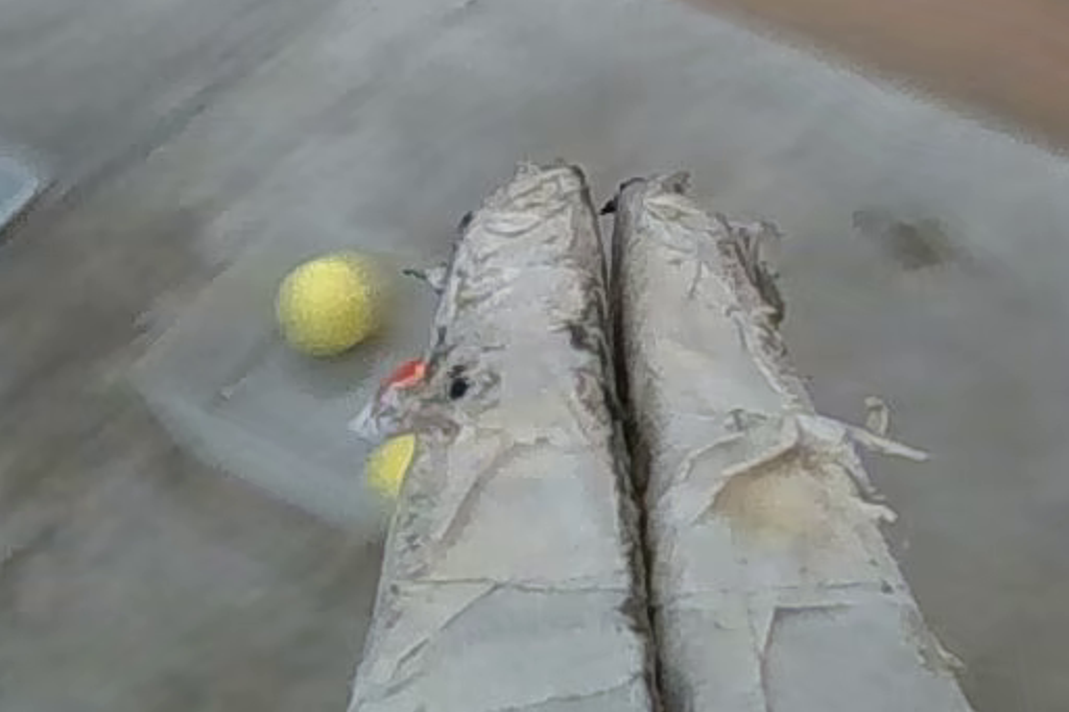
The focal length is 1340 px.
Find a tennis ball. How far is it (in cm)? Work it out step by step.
Location: (337, 291)
Opposite edges: (278, 318), (383, 292)
Size in pixels = √((383 − 278)² + (318 − 292)²) = 108 px
Actual size ≈ 7.4 cm
Distance from the camera = focal length × actual size ÷ size in pixels = 1340 × 7.4 ÷ 108 = 91.8 cm
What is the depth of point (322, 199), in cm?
105.2
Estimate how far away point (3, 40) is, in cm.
121.4
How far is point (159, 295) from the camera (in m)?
0.993
